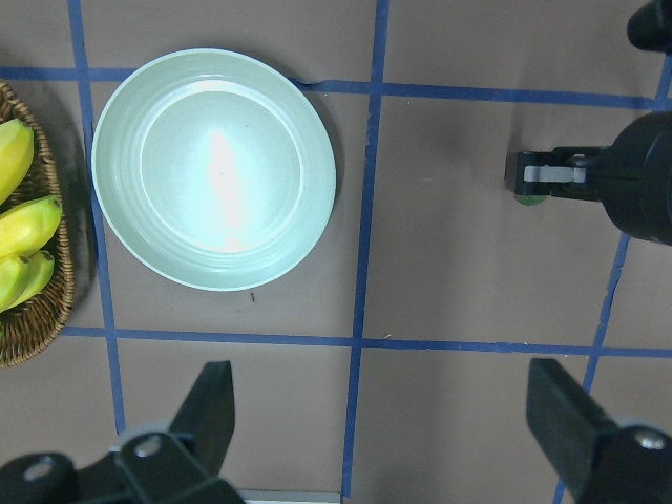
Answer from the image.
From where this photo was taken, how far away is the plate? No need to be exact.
412 mm
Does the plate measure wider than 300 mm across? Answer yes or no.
no
